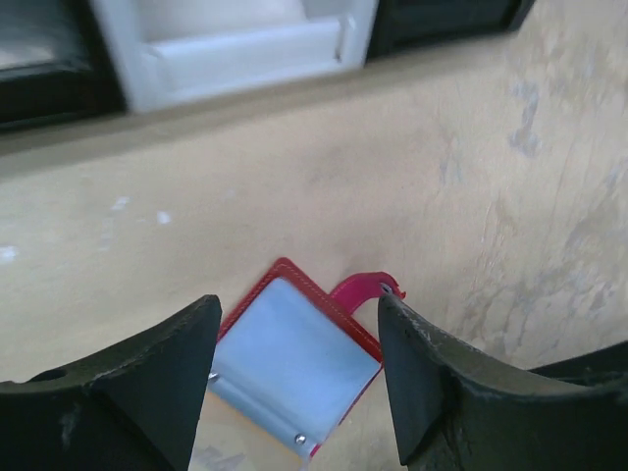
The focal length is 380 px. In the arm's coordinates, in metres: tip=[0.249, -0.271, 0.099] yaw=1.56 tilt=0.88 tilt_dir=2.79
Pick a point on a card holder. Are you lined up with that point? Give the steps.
Card holder: at (295, 360)
Going straight down, the gripper lands at: (252, 278)
Error right in the picture ≈ 0.026 m
Error up in the picture ≈ -0.050 m
Picture right, in the arm's axes = (cos(yaw), sin(yaw)) = (cos(1.56), sin(1.56)) = (0.011, 1.000)
Picture up, in the arm's axes = (-sin(yaw), cos(yaw)) = (-1.000, 0.011)
Move = error right × picture right + error up × picture up = 0.026 × (0.011, 1.000) + (-0.050) × (-1.000, 0.011) = (0.050, 0.025) m
New position = tip + move = (0.249, -0.271) + (0.050, 0.025) = (0.299, -0.246) m
Distance to move = √(0.050² + 0.025²) = 0.056 m
Lined up (within 0.02 m)? 0.056 ≥ 0.02, so no
